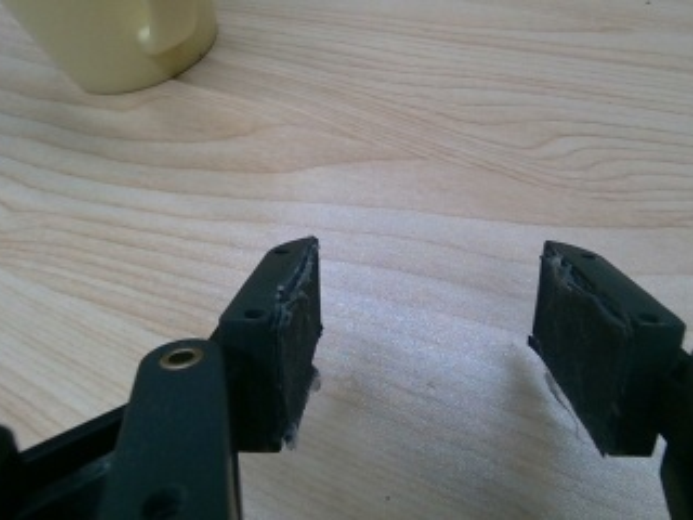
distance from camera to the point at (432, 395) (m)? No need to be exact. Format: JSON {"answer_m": 0.11}
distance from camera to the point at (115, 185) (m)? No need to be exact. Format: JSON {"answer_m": 0.17}
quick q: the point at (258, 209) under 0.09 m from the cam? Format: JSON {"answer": false}
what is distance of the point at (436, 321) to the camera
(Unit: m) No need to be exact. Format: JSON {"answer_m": 0.12}
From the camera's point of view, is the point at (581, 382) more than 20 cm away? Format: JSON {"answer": false}
